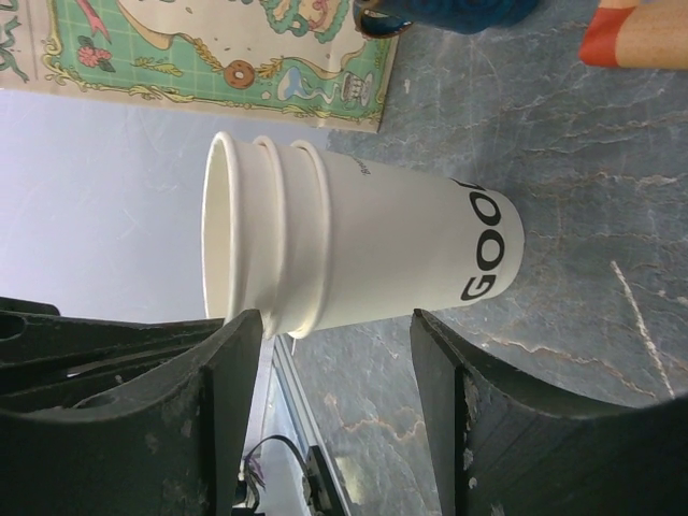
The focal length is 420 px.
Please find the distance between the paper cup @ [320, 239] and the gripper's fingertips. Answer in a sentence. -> The separation between the fingertips and the paper cup @ [320, 239] measures 29mm.
